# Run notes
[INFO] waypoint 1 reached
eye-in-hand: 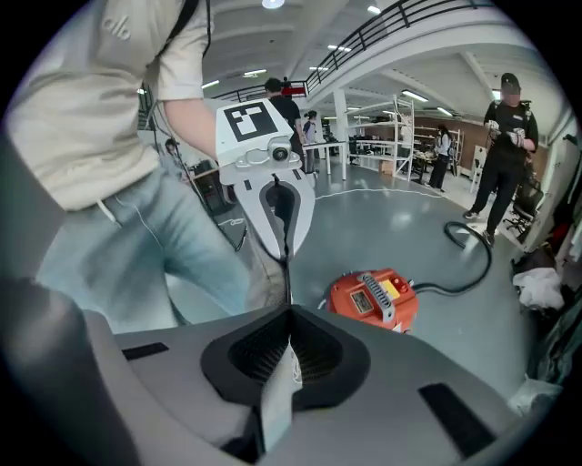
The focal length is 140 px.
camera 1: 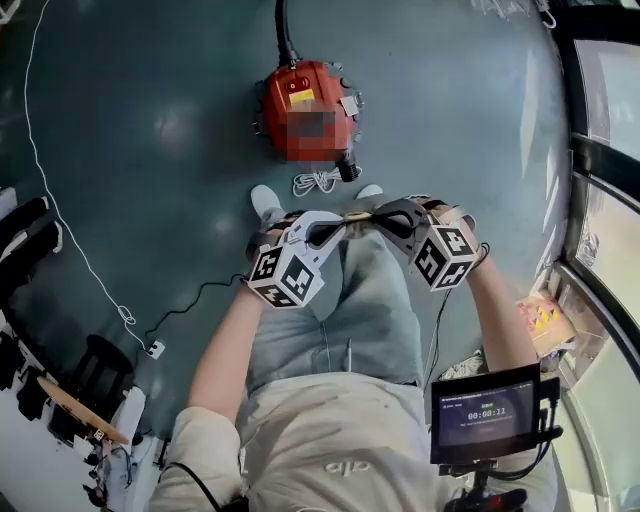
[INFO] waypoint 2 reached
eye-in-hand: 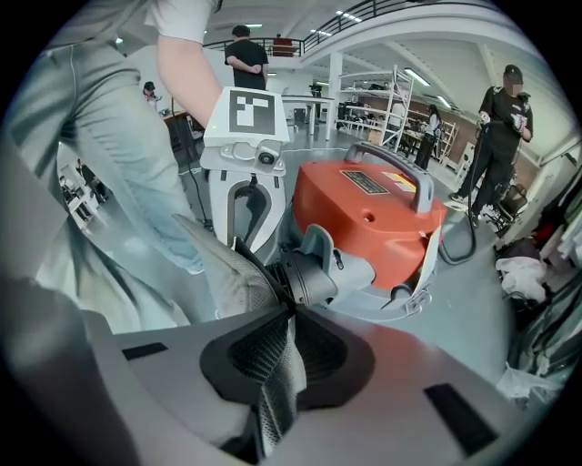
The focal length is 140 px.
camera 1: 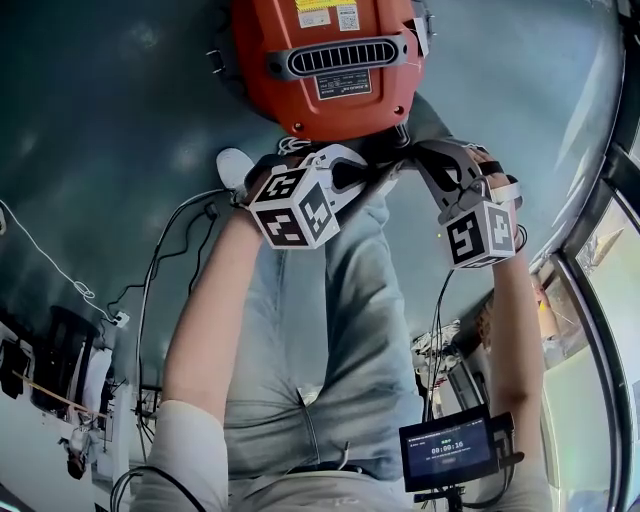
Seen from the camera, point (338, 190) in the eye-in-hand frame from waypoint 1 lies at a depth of 80.0 in.
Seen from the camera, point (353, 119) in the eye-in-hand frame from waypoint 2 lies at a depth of 100.0 in.
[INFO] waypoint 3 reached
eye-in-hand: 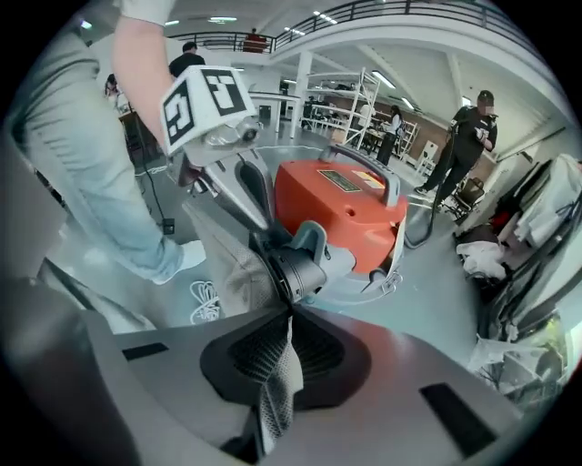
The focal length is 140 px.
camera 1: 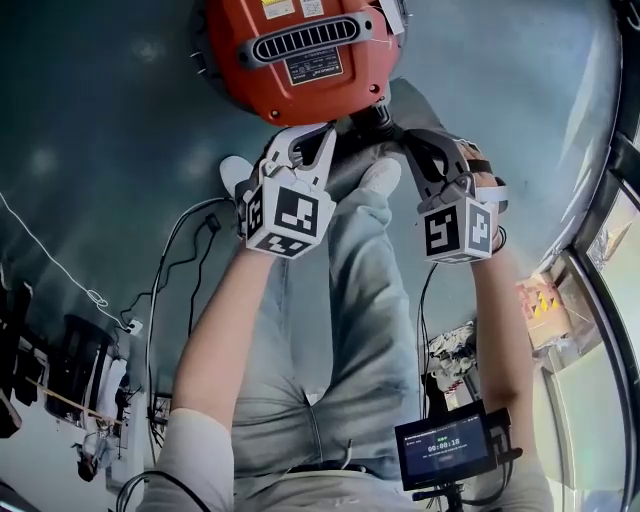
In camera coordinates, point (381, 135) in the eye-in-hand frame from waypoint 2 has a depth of 79.6 in.
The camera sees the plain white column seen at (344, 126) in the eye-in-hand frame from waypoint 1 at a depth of 120.5 in.
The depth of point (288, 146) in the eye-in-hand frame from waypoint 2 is 69.1 in.
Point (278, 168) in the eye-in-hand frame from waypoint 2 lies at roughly 6.5 in from the camera.
